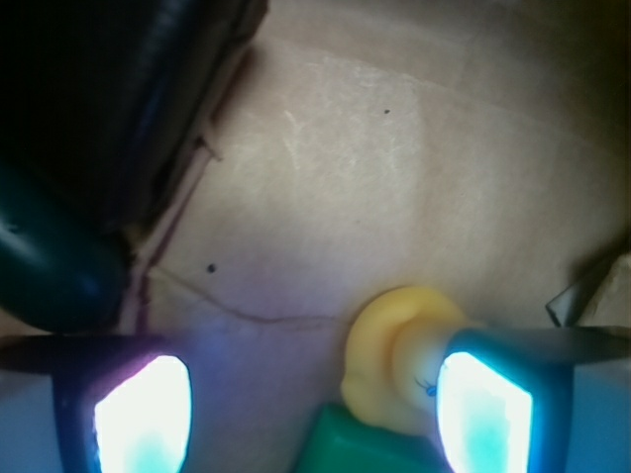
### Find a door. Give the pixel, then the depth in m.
I'd need a view that shows the door, and this one doesn't.

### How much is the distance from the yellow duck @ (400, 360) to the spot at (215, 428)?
It comes to 0.047 metres.

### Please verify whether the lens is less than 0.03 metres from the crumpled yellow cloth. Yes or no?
I don't see a crumpled yellow cloth.

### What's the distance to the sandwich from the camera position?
I can't tell, because I don't see any sandwich.

